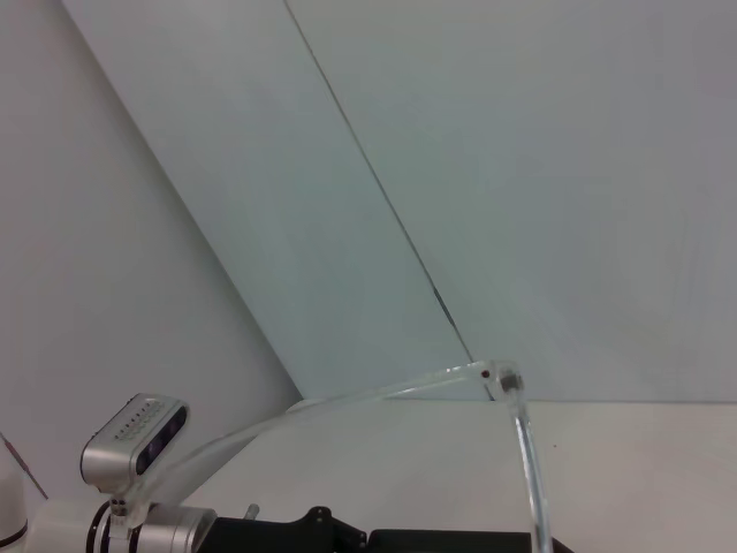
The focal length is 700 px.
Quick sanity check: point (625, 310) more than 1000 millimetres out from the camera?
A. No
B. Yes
A.
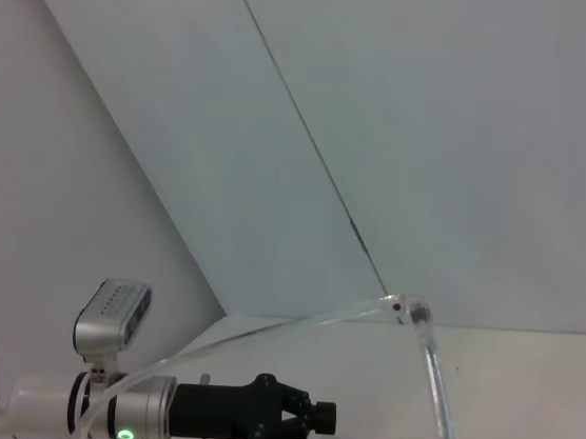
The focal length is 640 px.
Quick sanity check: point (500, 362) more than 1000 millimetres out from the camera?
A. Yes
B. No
B.
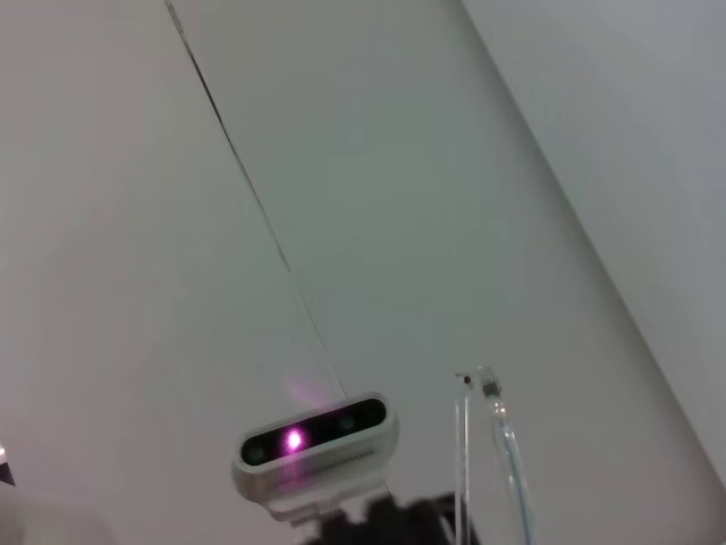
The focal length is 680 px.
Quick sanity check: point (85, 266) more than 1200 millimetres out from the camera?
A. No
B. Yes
A.
